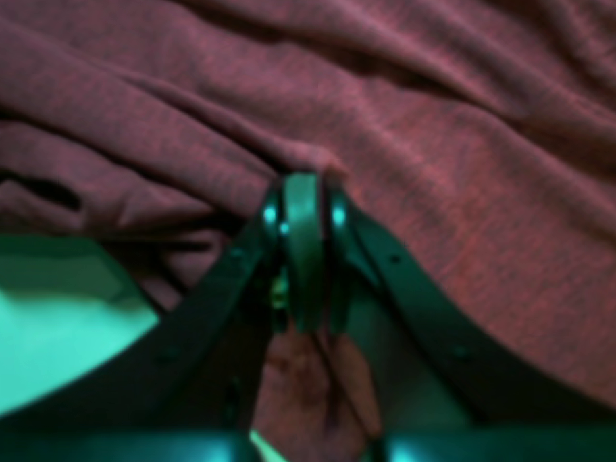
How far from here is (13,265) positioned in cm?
15.1

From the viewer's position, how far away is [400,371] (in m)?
0.070

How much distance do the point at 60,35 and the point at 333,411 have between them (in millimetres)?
197

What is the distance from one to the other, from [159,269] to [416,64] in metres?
0.136

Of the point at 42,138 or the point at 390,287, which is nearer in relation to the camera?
the point at 390,287

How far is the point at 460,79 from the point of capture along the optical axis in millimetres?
159

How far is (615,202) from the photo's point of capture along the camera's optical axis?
0.158 metres

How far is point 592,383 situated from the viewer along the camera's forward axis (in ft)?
0.484

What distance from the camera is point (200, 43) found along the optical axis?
162 mm

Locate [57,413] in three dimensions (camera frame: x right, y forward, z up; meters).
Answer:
(-0.032, 0.048, -0.023)

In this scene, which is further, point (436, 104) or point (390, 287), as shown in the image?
point (436, 104)

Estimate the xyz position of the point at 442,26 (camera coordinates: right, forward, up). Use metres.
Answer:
(0.060, 0.162, 0.091)

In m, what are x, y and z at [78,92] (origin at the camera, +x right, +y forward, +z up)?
(-0.082, 0.134, 0.049)

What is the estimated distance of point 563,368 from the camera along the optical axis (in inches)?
5.83

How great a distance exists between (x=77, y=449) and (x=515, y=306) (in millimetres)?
157

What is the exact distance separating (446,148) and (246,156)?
8.6 cm

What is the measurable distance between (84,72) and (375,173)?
0.381 ft

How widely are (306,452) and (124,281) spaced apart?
0.324 ft

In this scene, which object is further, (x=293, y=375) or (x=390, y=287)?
(x=293, y=375)

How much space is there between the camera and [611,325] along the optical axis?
15.0 cm

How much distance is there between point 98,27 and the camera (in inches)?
6.49
